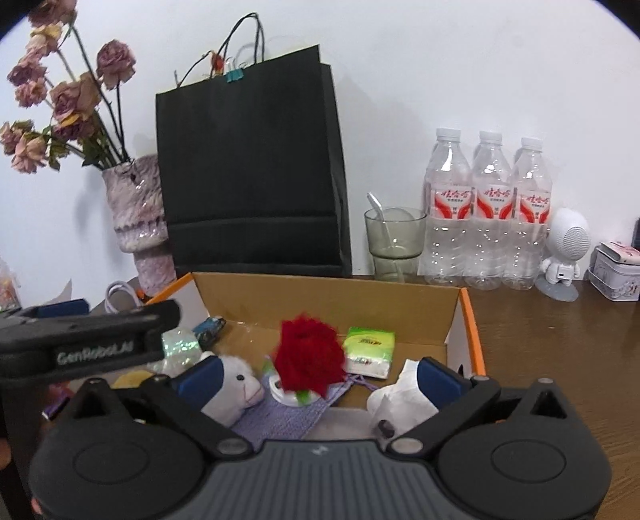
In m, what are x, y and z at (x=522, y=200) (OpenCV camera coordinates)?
(0.278, -0.122, 0.330)

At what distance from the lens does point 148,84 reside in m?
0.397

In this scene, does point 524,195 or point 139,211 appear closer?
point 524,195

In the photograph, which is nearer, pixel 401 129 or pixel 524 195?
pixel 524 195

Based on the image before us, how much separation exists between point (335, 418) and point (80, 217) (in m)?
0.822

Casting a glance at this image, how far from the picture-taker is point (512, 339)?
0.299m

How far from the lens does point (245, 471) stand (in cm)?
4.7

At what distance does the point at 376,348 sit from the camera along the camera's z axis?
0.898 feet

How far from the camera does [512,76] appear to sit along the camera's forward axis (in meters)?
0.284

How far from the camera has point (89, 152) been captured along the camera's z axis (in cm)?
34.8

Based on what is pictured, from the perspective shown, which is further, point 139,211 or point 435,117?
point 139,211

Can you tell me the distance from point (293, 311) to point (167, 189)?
25.3 centimetres

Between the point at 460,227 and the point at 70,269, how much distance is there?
104.8cm

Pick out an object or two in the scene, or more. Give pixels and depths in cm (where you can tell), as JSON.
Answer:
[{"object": "purple knitted cloth", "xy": [284, 416]}, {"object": "red artificial flower", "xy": [310, 356]}, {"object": "plush sheep", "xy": [240, 390], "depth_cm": 22.5}, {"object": "green tissue pack", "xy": [370, 350], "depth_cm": 26.9}, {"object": "orange-edged cardboard box", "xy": [328, 296], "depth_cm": 32.2}, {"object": "glass", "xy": [394, 240]}]

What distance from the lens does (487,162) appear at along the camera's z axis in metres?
0.334

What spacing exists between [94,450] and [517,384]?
12.58 inches

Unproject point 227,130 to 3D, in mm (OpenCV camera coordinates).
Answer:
(-120, -201, 326)

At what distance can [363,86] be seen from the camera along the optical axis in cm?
35.4
